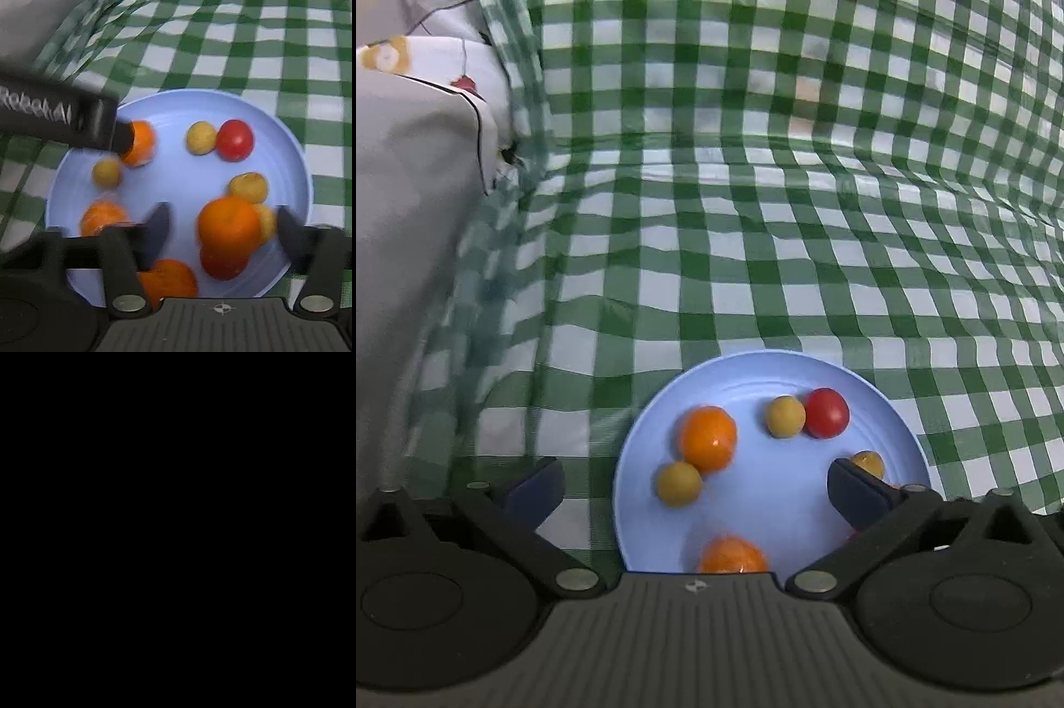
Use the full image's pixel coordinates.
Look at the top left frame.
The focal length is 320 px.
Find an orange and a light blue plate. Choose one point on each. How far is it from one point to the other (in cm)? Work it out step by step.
Orange: pixel (229, 226), depth ~ 17.7 cm
Light blue plate: pixel (286, 149), depth ~ 23.4 cm
Difference in the image plane ~ 6.0 cm
Depth difference = 23.4 - 17.7 = 5.7 cm
Distance = sqrt(difference in the image plane**2 + depth difference**2) = sqrt(6.0**2 + 5.7**2) = 8.3 cm
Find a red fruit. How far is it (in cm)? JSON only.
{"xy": [224, 262], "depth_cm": 17.9}
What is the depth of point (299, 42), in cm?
34.6
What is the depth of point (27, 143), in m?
0.273
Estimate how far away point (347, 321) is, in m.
0.052
